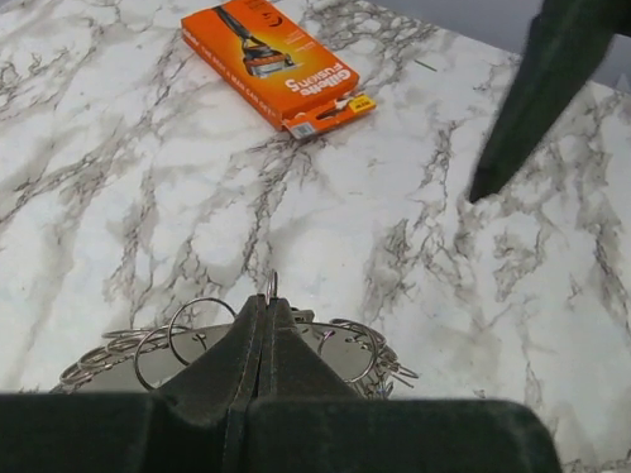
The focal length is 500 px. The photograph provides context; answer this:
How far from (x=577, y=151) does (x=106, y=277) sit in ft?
1.504

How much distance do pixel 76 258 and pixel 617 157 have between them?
20.27 inches

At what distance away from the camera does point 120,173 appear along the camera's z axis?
0.423 metres

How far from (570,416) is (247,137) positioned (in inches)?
13.63

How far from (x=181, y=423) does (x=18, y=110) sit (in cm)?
50.8

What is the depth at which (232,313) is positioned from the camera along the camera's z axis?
14.24 inches

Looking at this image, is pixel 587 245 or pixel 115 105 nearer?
pixel 587 245

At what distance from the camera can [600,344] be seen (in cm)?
38.5

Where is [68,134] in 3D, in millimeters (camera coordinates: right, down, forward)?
(-225, -93, 441)

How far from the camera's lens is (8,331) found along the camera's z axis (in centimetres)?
33.2

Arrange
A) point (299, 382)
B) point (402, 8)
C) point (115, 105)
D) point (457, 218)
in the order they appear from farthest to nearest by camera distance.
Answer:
1. point (402, 8)
2. point (115, 105)
3. point (457, 218)
4. point (299, 382)

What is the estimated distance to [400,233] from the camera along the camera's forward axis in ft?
1.385

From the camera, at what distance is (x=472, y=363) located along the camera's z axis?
0.363 meters

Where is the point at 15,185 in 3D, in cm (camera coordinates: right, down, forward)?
(-25.2, -4.3, 40.2)

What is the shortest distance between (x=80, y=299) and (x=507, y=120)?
33.4cm

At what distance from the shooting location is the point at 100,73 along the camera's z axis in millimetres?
492

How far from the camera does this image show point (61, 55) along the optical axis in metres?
0.501

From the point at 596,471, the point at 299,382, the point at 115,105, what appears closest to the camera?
the point at 299,382

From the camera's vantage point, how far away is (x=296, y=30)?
0.529m

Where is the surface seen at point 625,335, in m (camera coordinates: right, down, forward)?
(0.240, 0.077, 0.392)

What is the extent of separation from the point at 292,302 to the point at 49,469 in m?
0.345

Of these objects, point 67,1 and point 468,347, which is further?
point 67,1
